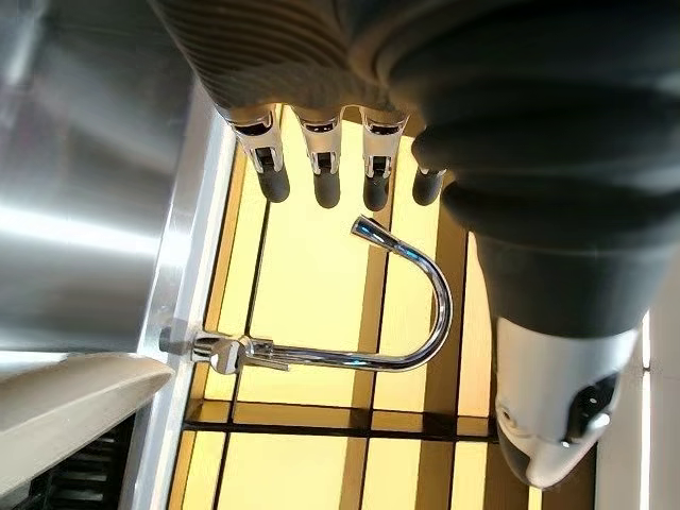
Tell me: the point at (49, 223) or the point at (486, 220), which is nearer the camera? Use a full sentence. Comparing the point at (49, 223) and the point at (486, 220), the smaller distance from the camera belongs to the point at (486, 220).
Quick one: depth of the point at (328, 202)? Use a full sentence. From the lens, the point at (328, 202) is about 0.206 m away.
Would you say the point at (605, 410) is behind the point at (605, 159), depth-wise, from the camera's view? Yep
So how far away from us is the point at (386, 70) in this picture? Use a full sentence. The z-distance from the camera to the point at (386, 70) is 0.062 m.
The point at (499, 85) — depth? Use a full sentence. The point at (499, 85) lies at roughly 0.051 m from the camera.
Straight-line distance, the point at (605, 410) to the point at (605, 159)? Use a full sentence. The distance from the point at (605, 410) to the point at (605, 159) is 0.058 m.
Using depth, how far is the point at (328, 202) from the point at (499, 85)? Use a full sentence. The 3D distance between the point at (328, 202) and the point at (499, 85) comes to 0.160 m.
